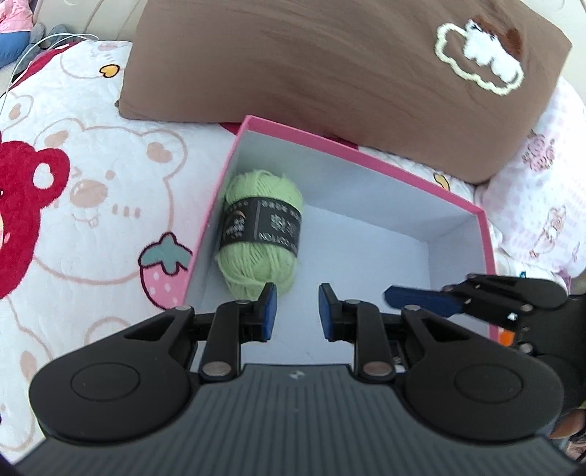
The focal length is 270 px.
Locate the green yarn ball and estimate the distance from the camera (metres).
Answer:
(262, 234), 0.212 metres

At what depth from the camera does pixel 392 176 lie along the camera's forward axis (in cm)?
25.8

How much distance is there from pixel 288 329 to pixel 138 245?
0.574 feet

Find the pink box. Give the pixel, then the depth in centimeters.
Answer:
(365, 158), 24.4 centimeters

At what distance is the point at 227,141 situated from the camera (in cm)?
33.0

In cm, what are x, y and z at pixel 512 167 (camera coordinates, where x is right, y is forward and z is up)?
(40.6, 38.3, 10.9)

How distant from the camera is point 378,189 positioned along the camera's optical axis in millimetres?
277

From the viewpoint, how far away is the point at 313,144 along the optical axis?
23.9 centimetres

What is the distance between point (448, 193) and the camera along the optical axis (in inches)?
10.37

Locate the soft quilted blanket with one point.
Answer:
(92, 183)

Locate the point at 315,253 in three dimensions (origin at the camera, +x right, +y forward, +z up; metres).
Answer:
(0.022, 0.303, -0.031)

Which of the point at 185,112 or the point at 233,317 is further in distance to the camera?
the point at 185,112

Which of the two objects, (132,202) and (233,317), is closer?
(233,317)

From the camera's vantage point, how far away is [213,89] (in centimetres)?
28.2

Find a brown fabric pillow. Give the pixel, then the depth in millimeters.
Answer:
[330, 66], 273 millimeters

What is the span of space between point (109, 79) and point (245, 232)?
34.4 cm

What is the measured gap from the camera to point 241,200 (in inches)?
9.05

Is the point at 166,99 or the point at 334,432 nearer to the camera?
the point at 334,432

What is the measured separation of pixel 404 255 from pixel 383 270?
0.044 m

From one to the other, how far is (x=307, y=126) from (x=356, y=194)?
0.400 feet

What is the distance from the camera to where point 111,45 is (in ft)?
1.072
